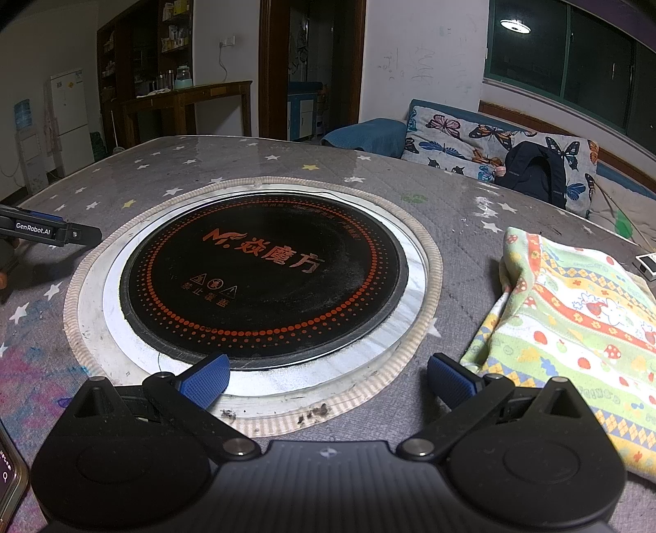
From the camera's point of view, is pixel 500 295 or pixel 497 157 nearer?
pixel 500 295

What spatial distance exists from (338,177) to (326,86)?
11.273 ft

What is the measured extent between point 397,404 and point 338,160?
379 mm

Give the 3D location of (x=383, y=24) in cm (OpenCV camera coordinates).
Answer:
(35.3, -159.6, 135.2)

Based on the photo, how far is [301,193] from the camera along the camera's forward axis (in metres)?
0.333

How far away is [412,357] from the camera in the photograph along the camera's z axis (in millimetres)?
163

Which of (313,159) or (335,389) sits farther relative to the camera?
(313,159)

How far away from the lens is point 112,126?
122.53 inches

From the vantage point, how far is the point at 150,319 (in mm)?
174

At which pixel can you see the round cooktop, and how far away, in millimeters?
(263, 279), 212 millimeters

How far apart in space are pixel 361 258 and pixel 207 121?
8.951 ft

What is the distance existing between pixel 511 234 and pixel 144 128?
405.3 centimetres

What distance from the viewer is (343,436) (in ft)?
0.413

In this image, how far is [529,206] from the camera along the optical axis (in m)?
0.364

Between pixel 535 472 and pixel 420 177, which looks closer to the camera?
pixel 535 472

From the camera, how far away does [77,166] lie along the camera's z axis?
280.8 cm

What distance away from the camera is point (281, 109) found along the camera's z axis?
219.3 centimetres

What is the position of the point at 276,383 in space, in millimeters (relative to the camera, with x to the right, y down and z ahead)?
(-25, 49, 147)
